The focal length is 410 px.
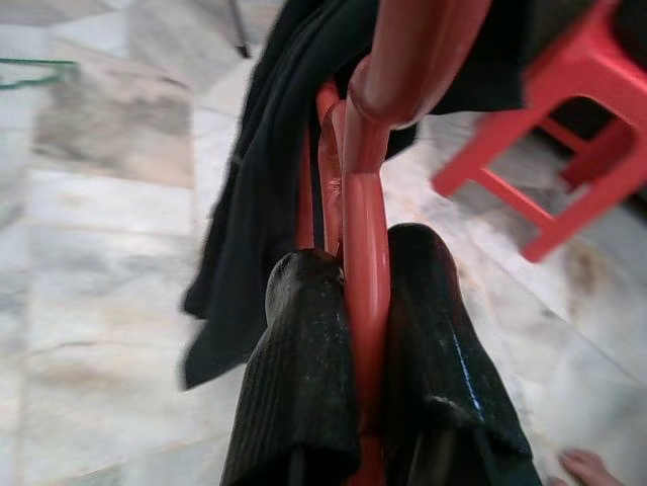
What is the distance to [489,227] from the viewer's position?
104.3cm

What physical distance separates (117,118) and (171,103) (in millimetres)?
116

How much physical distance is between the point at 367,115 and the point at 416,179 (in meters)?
1.007

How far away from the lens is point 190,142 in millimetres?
877

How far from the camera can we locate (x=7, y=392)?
609 mm

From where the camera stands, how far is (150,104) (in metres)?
0.888

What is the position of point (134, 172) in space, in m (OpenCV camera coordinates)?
(-0.394, -0.140, 0.823)

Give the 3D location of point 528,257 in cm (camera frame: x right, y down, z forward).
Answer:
(50.5, 4.1, 104.0)

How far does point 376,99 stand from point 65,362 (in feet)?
2.469

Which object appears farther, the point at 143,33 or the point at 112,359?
the point at 143,33

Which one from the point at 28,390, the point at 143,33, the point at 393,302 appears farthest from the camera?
the point at 143,33

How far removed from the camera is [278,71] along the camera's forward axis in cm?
15.5

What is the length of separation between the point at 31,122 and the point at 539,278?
3.863ft

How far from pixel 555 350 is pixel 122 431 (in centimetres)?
87.7

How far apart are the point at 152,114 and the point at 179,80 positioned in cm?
11.6

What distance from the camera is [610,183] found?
0.850 meters

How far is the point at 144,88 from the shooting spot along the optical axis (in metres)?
0.900

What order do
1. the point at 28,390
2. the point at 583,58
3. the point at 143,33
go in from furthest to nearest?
the point at 143,33 > the point at 583,58 > the point at 28,390

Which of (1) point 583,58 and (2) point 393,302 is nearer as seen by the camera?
(2) point 393,302

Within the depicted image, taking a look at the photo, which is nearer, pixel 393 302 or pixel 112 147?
pixel 393 302

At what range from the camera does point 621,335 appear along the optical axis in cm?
98.3

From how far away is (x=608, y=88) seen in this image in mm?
775

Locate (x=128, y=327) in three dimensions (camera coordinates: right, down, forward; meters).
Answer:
(-0.342, 0.146, 0.692)
